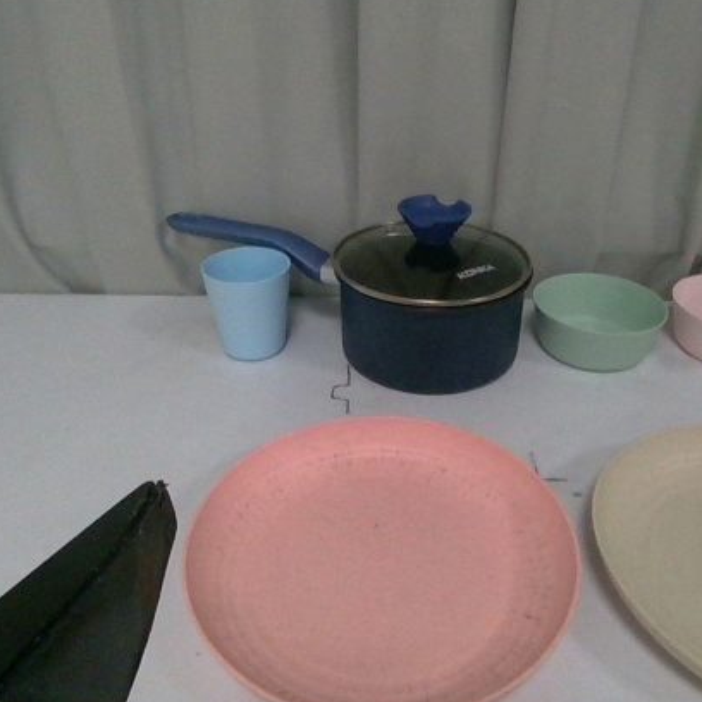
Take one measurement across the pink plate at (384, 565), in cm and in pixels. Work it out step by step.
Real size ≈ 21.9 cm
Edge pixels: (186, 572), (578, 572)
Size in pixels = 578 - 186 = 392 px
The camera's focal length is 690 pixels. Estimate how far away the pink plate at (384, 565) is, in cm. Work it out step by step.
Distance = focal length * real size / size in pixels = 690 * 21.9 / 392 = 38.5 cm
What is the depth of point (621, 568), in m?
0.39
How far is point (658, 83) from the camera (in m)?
0.59
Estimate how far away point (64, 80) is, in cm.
57.3
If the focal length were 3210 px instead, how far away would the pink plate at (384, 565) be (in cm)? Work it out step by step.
Distance = focal length * real size / size in pixels = 3210 * 21.9 / 392 = 179.3 cm
